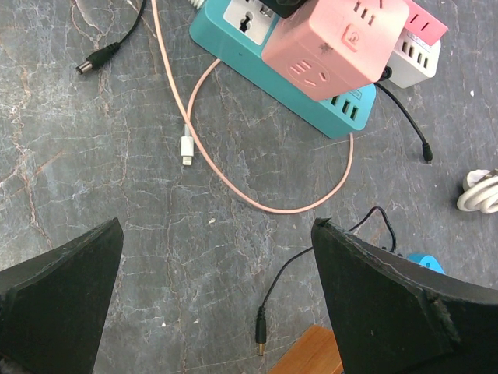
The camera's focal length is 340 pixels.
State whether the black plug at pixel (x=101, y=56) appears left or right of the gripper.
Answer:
left
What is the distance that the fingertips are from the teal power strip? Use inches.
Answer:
6.6
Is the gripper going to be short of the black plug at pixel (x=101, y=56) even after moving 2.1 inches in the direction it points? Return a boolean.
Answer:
true
